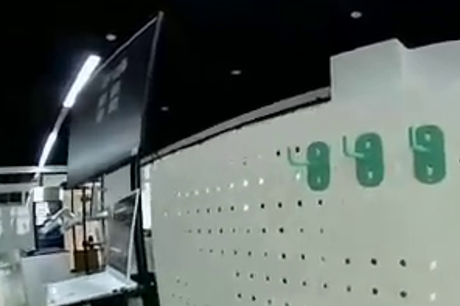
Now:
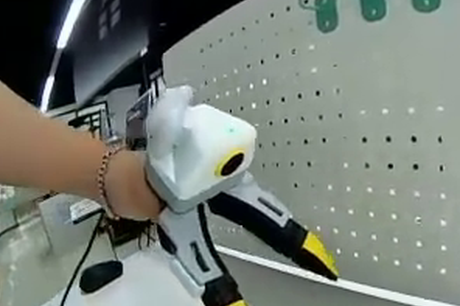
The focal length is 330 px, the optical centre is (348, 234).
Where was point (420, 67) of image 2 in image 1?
[416, 247]
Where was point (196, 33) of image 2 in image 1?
[183, 154]
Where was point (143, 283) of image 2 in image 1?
out of view
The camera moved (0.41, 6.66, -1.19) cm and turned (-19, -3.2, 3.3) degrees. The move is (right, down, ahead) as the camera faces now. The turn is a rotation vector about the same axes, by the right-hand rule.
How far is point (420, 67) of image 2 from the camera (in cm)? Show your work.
Match in image 1: (416, 247)
Lens distortion: too large to triangulate
Depth by eye ≈ 25.1 cm
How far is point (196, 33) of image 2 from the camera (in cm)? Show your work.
Match in image 1: (183, 154)
Lens distortion: too large to triangulate
Depth by eye ≈ 38.4 cm
